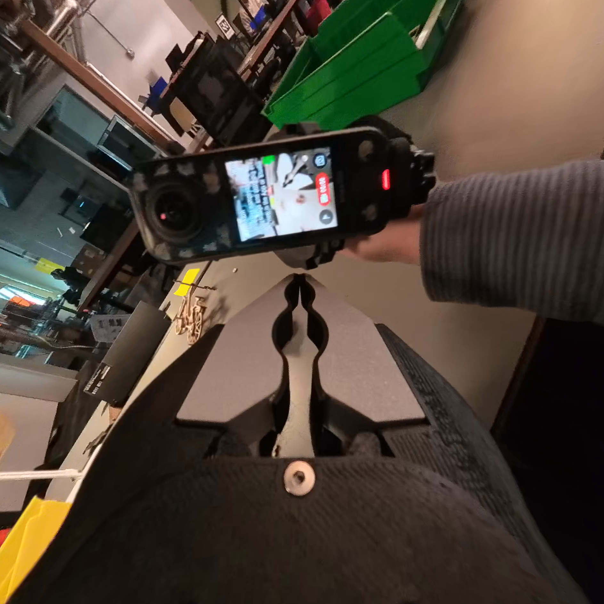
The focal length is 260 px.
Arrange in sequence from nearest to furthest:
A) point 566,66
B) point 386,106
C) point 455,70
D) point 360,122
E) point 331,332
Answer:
1. point 331,332
2. point 360,122
3. point 566,66
4. point 455,70
5. point 386,106

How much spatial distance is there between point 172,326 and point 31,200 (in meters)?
6.25

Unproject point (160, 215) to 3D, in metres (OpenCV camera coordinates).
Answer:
(-0.059, -0.036, 0.107)

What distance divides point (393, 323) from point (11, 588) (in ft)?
1.48

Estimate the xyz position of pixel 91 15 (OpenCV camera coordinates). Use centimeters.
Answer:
(-378.8, -514.6, 466.7)

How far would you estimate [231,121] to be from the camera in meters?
1.94

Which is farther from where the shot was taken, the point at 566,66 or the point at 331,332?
the point at 566,66

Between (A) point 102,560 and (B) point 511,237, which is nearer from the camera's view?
(A) point 102,560

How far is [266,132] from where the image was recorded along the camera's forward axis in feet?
6.94

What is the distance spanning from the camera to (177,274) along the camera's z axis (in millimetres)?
3132

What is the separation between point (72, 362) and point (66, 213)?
2769mm

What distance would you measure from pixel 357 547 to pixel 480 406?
15.9 centimetres

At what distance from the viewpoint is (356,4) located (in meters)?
0.45

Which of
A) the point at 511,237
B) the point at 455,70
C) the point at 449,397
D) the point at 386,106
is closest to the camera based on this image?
the point at 449,397

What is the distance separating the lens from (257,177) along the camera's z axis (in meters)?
0.11

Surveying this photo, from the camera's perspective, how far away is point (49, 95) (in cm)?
425.0

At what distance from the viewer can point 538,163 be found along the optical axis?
20.6 centimetres

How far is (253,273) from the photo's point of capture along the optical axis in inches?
17.38

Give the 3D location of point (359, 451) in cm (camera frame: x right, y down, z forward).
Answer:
(1.3, 3.4, 5.8)

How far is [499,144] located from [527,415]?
23.4cm

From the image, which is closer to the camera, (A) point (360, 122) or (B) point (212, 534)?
(B) point (212, 534)

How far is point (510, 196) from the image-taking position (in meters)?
0.12

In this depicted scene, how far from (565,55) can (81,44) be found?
6831 mm
